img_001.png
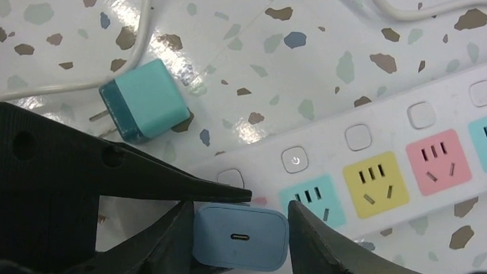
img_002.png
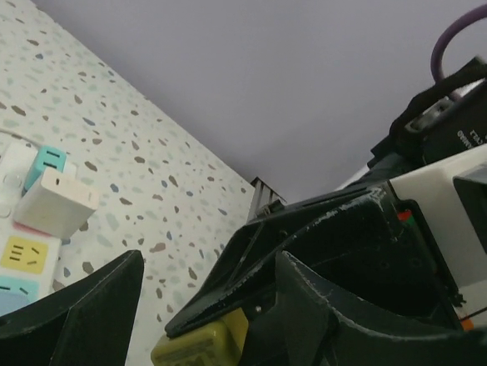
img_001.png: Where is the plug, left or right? left
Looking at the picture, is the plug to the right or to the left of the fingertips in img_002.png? left
